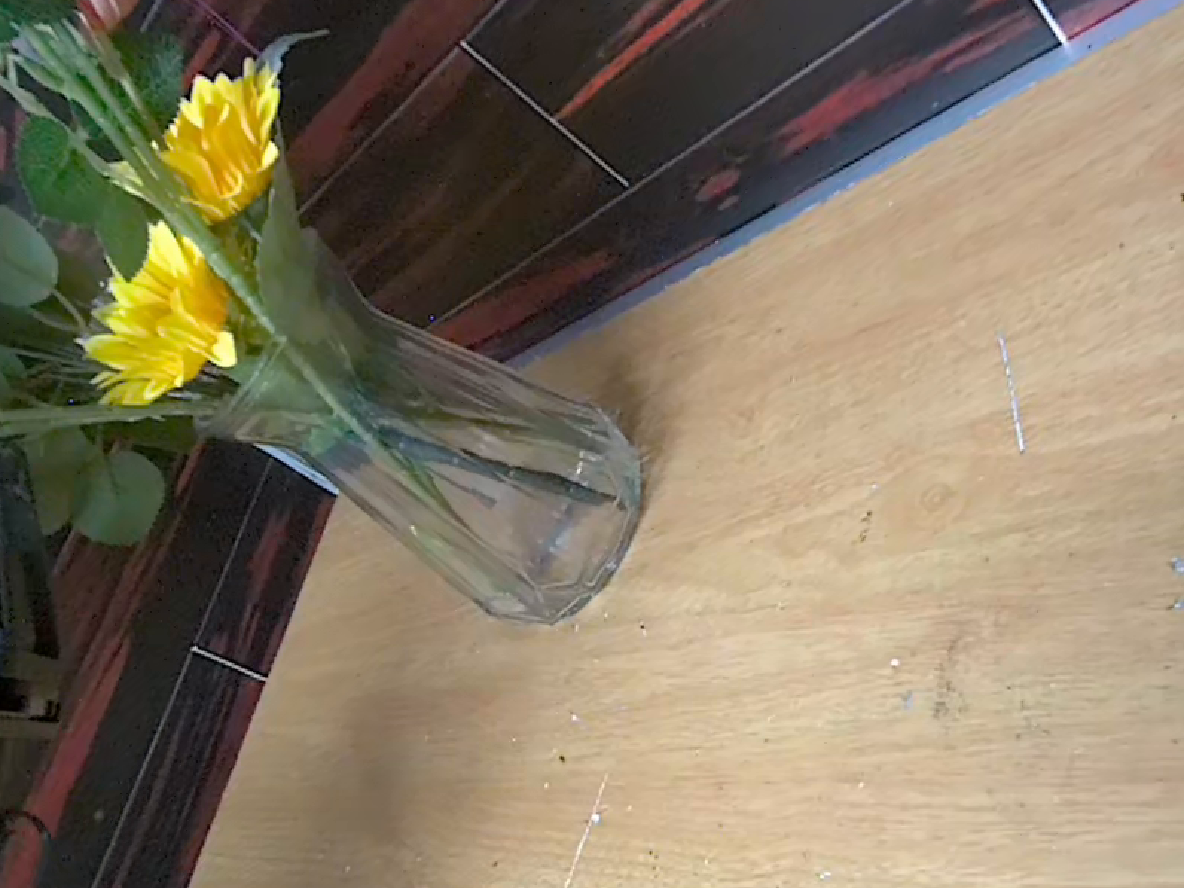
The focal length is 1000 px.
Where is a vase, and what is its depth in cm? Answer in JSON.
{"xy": [496, 472], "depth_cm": 44.2}
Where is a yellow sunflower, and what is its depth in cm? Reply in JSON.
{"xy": [168, 317], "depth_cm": 37.1}
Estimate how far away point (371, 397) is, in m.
0.41
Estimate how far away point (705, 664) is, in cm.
40.4
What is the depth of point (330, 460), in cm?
41.9
